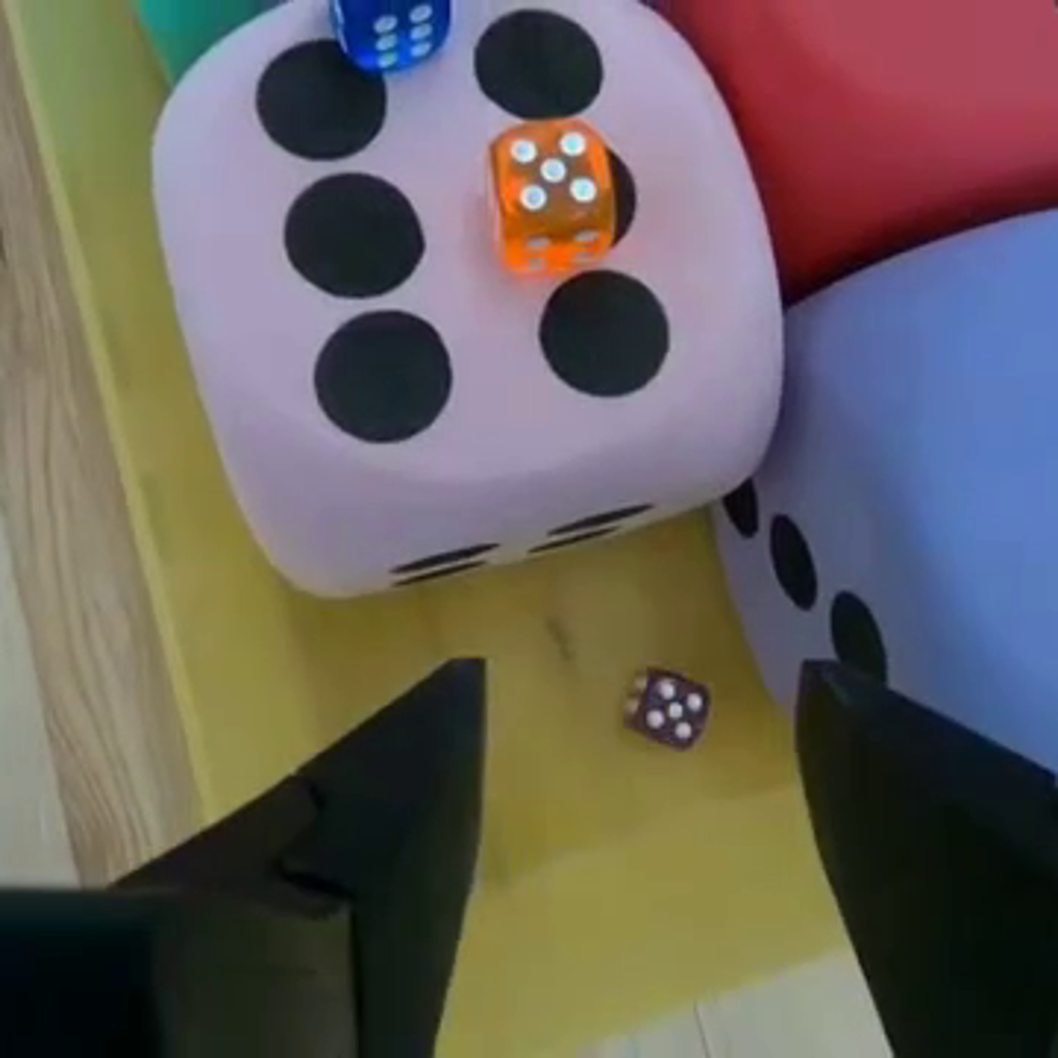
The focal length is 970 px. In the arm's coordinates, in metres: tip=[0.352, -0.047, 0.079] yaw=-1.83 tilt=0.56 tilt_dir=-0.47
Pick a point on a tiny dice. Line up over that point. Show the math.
Tiny dice: pixel (665, 706)
Going straight down, the gripper lands at: (556, 706)
Offset right in the image ≈ 0.023 m
Offset up in the image ≈ 0.001 m
Image right, in the arm's axes = (cos(yaw), sin(yaw)) = (cos(-1.83), sin(-1.83)) = (-0.256, -0.967)
Image up, in the arm's axes = (-sin(yaw), cos(yaw)) = (0.967, -0.256)
Move = offset right × image right + offset up × image up = 0.023 × (-0.256, -0.967) + 0.001 × (0.967, -0.256) = (-0.005, -0.022) m
Target = tip + move = (0.352, -0.047) + (-0.005, -0.022) = (0.347, -0.069) m
Distance to move = √((-0.005)² + (-0.022)²) = 0.023 m
Lined up already (within 0.02 m)? 0.023 ≥ 0.02, so no
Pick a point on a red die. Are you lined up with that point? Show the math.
Red die: pixel (941, 116)
Going straight down, the gripper lands at: (556, 706)
Offset right in the image ≈ 0.045 m
Offset up in the image ≈ 0.083 m
Image right, in the arm's axes = (cos(yaw), sin(yaw)) = (cos(-1.83), sin(-1.83)) = (-0.256, -0.967)
Image up, in the arm's axes = (-sin(yaw), cos(yaw)) = (0.967, -0.256)
Move = offset right × image right + offset up × image up = 0.045 × (-0.256, -0.967) + 0.083 × (0.967, -0.256) = (0.069, -0.065) m
Target = tip + move = (0.352, -0.047) + (0.069, -0.065) = (0.421, -0.112) m
Distance to move = √(0.069² + (-0.065)²) = 0.095 m
Lined up (within 0.02 m)? 0.095 ≥ 0.02, so no
